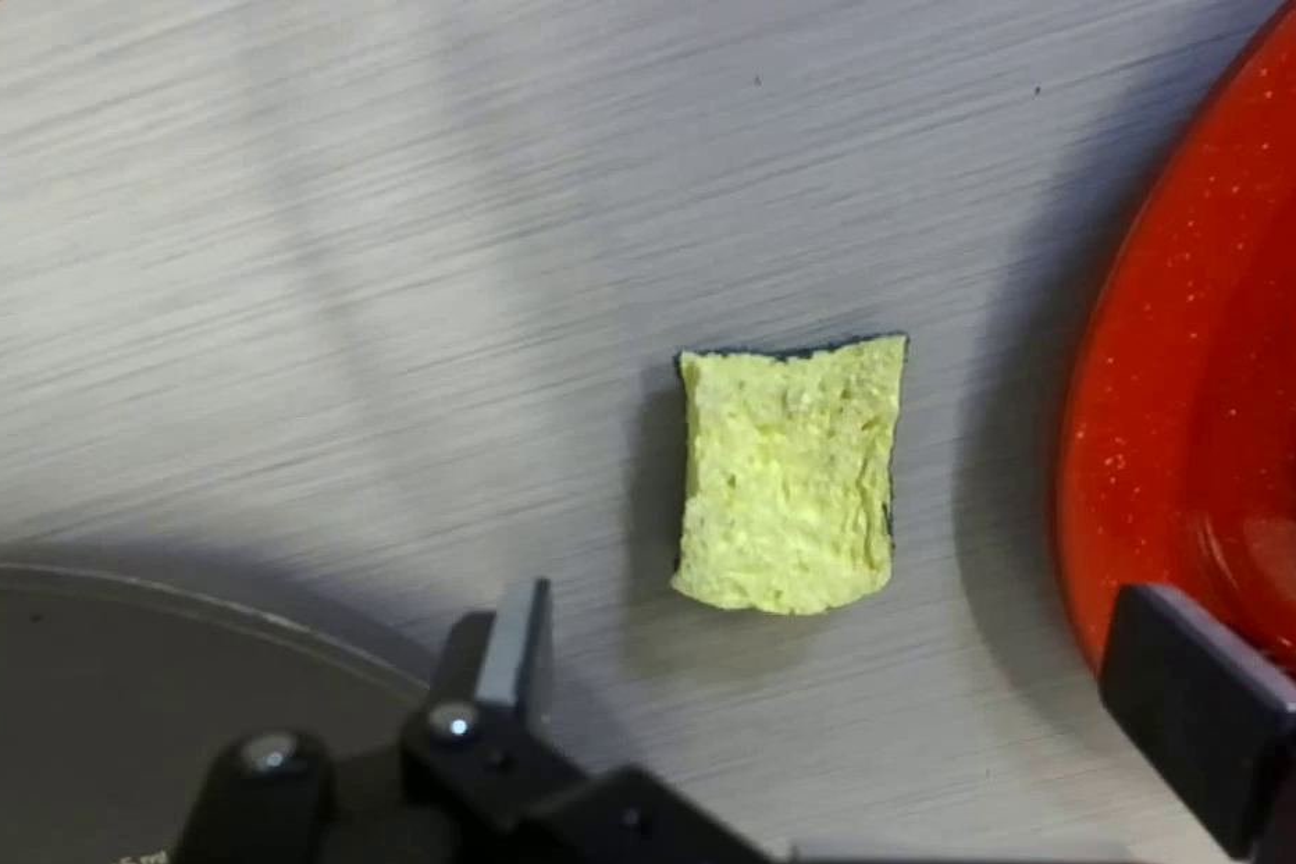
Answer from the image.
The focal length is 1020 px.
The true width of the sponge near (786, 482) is 5 centimeters.
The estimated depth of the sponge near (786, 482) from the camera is 24 centimeters.
